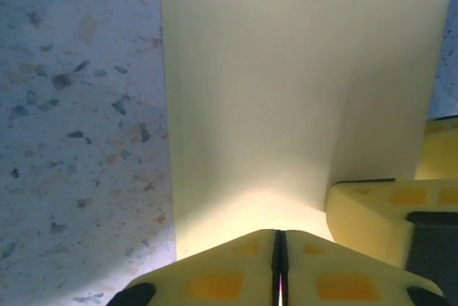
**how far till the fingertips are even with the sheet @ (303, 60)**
3.0 cm

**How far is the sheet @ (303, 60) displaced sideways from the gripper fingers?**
0.6 cm right

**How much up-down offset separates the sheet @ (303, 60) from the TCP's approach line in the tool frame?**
4.0 cm up

